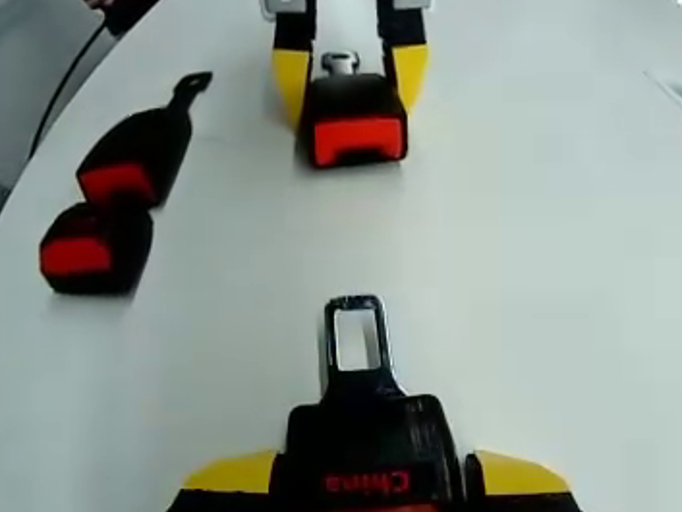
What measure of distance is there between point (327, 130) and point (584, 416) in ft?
0.53

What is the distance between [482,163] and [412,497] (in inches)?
6.77

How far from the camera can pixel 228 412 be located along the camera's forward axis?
13.1 cm

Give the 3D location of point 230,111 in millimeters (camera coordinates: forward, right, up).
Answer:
(254, -73, 97)

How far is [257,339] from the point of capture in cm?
14.9

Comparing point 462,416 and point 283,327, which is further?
point 283,327

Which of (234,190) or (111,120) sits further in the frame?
(111,120)

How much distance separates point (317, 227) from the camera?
0.18 metres

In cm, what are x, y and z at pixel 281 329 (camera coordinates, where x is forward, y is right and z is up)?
(15.1, -2.3, -2.7)

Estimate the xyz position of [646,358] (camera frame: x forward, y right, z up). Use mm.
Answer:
(131, 126, -41)

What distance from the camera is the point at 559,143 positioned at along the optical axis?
220mm

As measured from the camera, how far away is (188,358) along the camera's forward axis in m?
0.14

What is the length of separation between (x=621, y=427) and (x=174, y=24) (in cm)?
54.8

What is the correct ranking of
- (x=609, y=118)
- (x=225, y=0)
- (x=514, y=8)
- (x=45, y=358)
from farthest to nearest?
(x=225, y=0) → (x=514, y=8) → (x=609, y=118) → (x=45, y=358)

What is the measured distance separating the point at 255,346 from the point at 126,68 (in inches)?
13.47

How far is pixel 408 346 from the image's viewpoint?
144 mm

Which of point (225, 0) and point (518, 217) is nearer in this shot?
point (518, 217)

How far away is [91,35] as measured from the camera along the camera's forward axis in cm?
35.9

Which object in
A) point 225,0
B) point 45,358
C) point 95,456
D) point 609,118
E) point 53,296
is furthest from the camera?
point 225,0

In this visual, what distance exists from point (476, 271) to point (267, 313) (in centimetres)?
8.6

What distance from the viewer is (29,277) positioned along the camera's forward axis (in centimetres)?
17.7

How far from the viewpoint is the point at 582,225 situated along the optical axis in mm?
177

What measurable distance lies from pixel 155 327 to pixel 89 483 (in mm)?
70
